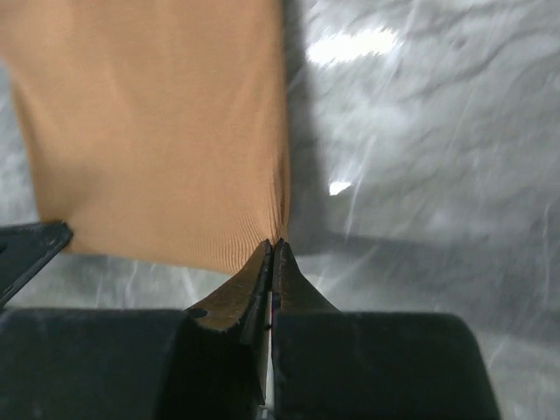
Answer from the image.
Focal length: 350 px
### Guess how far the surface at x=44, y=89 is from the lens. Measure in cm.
21

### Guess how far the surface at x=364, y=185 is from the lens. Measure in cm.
14

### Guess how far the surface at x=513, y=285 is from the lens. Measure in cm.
13

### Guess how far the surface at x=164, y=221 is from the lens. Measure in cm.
19

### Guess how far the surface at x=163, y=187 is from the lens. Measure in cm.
19

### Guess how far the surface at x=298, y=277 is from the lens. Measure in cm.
10

